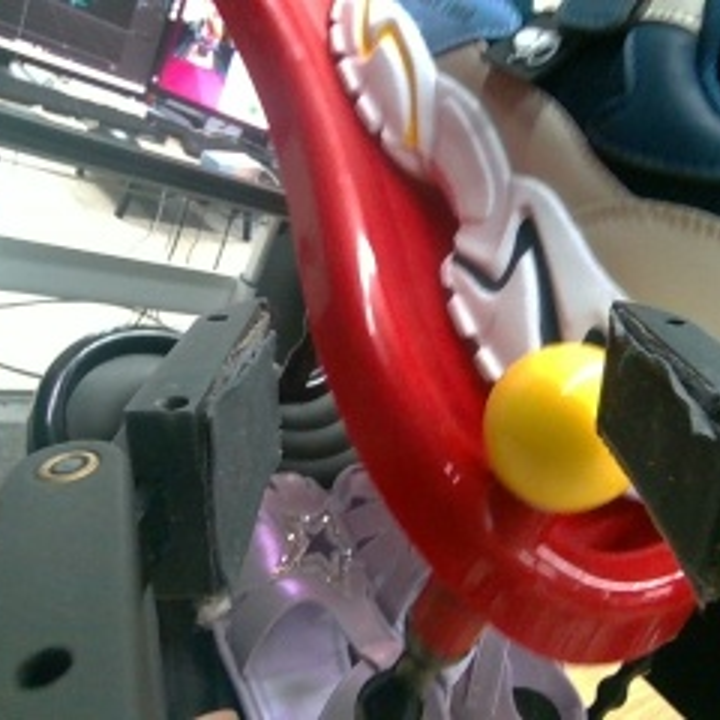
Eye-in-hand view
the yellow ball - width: 2.1 cm
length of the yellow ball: 3.0 cm
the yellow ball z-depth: 11.7 cm
